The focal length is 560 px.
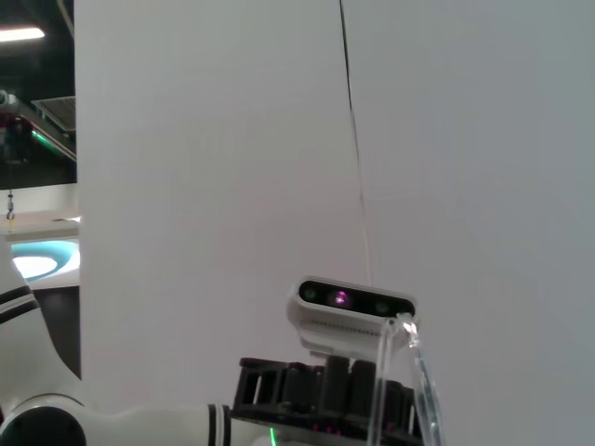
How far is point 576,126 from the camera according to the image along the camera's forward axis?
2.486 ft

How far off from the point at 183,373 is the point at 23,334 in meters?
0.345

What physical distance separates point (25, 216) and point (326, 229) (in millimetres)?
4488

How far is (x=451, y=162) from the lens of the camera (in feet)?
2.510

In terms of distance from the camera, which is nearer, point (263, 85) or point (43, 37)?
point (263, 85)

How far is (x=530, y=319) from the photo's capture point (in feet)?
2.404

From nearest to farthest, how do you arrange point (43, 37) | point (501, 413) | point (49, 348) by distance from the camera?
point (49, 348)
point (501, 413)
point (43, 37)

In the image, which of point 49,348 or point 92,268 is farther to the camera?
point 92,268

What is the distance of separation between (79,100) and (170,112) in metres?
0.135

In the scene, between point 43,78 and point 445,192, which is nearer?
point 445,192

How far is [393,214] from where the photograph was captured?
2.496 ft

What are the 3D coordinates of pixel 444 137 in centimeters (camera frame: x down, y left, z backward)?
(-11.7, -19.2, -76.9)

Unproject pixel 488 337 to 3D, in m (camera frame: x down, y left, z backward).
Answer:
(0.147, -0.238, -0.731)

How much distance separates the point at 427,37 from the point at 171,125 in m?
0.373

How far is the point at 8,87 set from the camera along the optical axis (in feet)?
14.194

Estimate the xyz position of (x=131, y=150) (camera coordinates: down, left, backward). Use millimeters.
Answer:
(-102, 240, -787)

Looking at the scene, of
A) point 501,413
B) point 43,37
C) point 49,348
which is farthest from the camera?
point 43,37

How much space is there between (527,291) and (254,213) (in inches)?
14.74

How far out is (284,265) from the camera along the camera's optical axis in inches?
29.72

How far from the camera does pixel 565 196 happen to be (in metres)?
0.751

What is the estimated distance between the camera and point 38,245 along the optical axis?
15.360ft

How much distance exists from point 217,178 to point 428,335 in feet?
1.157

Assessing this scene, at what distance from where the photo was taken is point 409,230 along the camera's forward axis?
75.7cm
